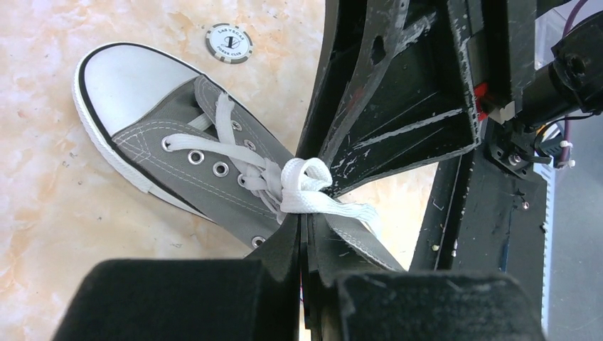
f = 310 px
d(the round token seen at <229, 42>, the shoe seen at <180, 138>): 13.3 centimeters
width (the round token): 4.0 centimeters
farther one between the round token and the shoe seen at <180, 138>: The round token
